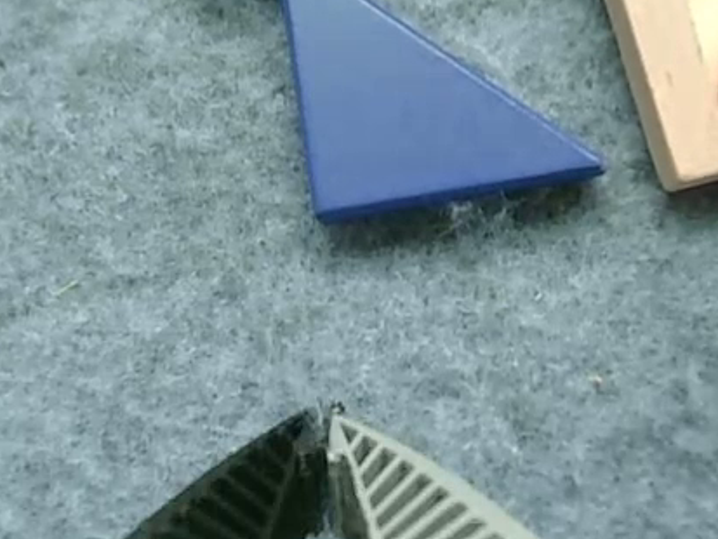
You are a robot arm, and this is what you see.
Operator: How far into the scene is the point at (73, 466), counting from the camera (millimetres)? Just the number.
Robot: 138
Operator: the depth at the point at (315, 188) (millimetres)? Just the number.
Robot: 129
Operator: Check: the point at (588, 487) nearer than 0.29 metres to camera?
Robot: Yes.
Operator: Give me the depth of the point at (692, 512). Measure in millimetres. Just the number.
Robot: 125
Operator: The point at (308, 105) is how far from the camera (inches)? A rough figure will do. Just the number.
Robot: 5
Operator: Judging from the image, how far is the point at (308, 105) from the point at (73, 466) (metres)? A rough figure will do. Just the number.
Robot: 0.07
